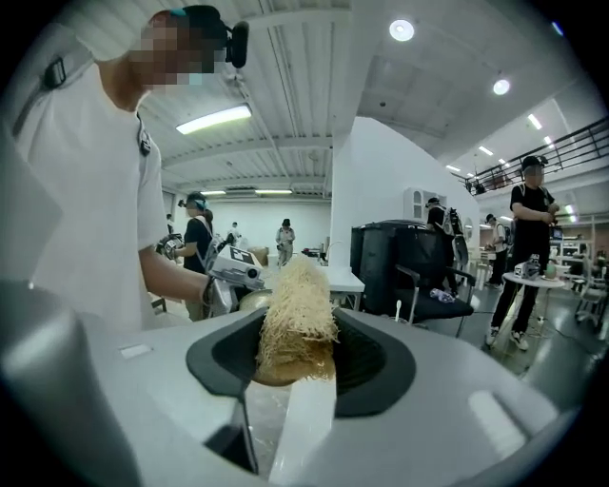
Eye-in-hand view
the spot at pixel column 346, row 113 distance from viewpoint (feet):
5
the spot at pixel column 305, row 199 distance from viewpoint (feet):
17
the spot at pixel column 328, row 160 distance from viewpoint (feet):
10
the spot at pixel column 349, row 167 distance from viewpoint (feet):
6
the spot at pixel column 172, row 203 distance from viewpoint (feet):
15
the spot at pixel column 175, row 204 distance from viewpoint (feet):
15
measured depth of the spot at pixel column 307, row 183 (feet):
13
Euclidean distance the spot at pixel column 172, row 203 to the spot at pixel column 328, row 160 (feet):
19
